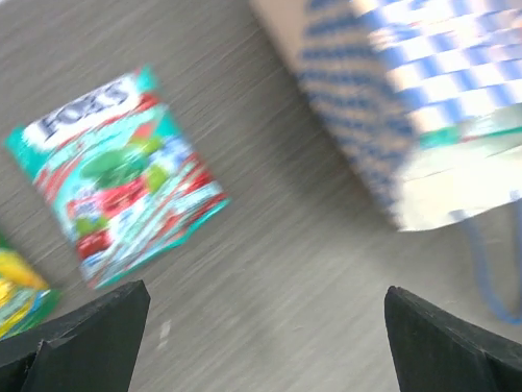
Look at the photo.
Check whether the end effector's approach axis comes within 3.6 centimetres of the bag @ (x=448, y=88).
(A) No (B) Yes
(A)

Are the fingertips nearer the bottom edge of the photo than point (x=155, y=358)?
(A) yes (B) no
(B)

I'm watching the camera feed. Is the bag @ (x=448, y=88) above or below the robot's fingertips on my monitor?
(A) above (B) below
(A)

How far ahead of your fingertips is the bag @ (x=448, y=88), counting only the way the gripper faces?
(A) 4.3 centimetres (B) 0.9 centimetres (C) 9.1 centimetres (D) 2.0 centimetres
(C)

